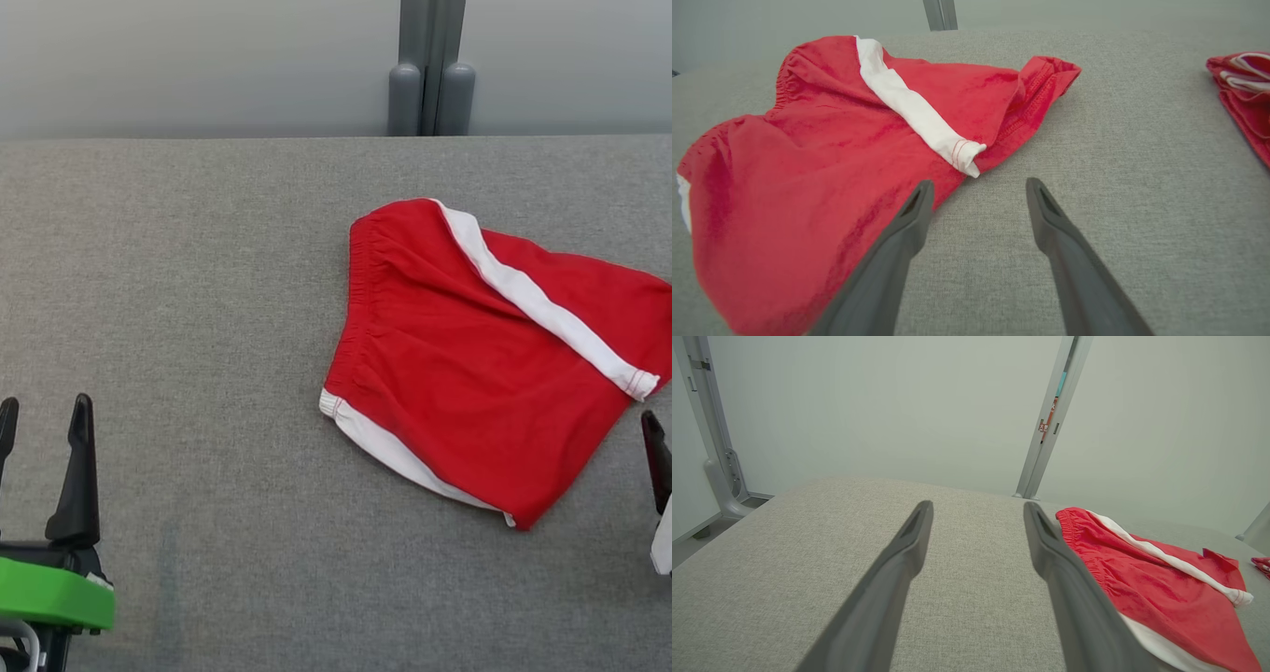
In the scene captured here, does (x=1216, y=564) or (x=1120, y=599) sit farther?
(x=1216, y=564)

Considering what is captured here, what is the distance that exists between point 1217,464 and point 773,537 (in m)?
1.23

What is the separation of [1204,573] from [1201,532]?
0.30m

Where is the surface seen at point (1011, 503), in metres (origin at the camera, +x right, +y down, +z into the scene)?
(0.080, 0.014, 0.460)

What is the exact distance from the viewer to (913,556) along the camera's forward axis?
0.08 metres

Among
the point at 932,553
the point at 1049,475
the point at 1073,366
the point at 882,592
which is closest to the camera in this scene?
the point at 882,592

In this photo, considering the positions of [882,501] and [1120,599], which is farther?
[882,501]

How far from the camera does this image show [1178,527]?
517mm

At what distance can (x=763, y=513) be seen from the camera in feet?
1.08

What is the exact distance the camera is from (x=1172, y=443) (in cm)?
73.1

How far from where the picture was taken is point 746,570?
23.3cm

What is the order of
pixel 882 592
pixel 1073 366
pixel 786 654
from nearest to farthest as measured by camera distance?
1. pixel 882 592
2. pixel 786 654
3. pixel 1073 366

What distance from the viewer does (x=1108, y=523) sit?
15.03 inches

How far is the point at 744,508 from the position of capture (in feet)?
2.31

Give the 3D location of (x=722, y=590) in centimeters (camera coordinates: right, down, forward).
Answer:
(-24.3, 9.2, 20.9)

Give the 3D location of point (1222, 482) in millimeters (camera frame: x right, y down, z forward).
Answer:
(927, -54, 799)

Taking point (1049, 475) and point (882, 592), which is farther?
point (1049, 475)

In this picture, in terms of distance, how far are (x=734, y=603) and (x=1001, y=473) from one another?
2.258 feet

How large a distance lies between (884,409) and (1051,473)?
57.3 cm

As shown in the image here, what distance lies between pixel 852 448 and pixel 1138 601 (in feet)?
2.62

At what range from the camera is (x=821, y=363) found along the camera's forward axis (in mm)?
622

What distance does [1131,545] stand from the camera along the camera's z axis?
0.34 metres

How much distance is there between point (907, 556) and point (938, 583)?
193 millimetres
